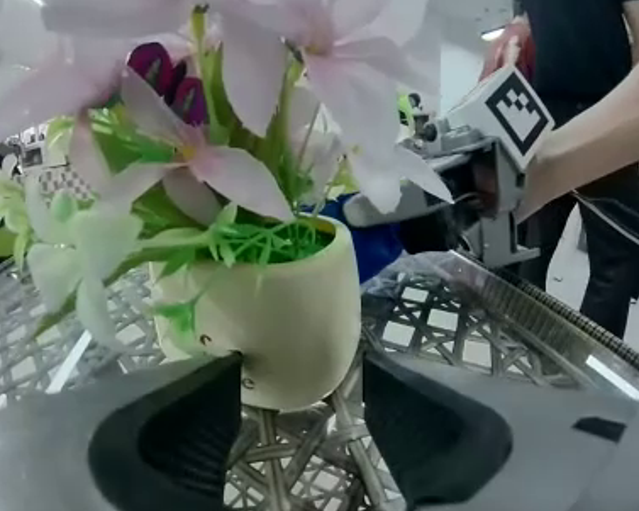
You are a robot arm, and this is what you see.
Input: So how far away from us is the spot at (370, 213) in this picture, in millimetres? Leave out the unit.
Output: 190
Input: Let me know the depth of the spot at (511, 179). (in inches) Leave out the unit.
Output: 6.7
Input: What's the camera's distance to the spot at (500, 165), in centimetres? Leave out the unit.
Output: 16.6
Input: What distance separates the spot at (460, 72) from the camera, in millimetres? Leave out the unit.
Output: 3188
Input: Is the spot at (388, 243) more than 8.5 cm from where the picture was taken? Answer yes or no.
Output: yes
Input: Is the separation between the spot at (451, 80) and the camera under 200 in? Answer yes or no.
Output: yes
